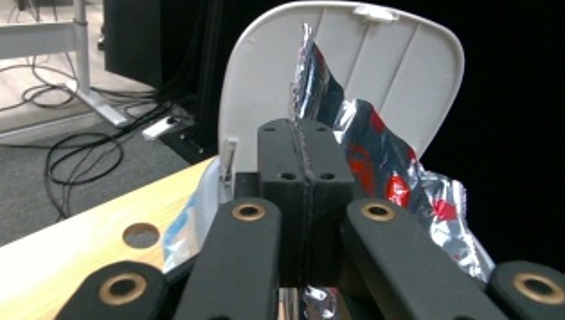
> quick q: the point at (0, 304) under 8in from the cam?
No
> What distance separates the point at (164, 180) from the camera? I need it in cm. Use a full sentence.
The point at (164, 180) appears at a camera distance of 63.6cm.
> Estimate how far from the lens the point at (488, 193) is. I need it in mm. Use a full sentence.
The distance from the camera to the point at (488, 193) is 1113mm.
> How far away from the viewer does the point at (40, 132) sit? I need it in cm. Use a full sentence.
Measured from the camera, the point at (40, 132) is 169.0cm away.
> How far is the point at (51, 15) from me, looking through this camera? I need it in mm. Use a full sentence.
Relative to the camera, the point at (51, 15) sits at a depth of 2477mm.
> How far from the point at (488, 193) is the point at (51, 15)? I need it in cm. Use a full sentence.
Measured in 3D, the distance from the point at (51, 15) to the point at (488, 193) is 270.7cm.
